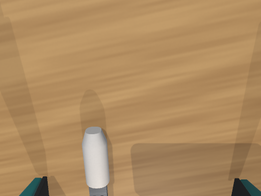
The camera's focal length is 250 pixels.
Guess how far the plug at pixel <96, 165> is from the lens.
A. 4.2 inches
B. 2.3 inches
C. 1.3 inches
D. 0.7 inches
A.
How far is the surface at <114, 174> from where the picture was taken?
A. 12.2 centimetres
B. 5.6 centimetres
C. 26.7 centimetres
A.
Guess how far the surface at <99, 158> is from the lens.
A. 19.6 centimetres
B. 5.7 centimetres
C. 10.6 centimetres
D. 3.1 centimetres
C.
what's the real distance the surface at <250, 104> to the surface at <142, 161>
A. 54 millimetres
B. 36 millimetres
A.
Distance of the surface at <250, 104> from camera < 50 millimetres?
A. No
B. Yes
A.
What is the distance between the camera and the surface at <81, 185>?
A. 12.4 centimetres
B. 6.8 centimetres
A.
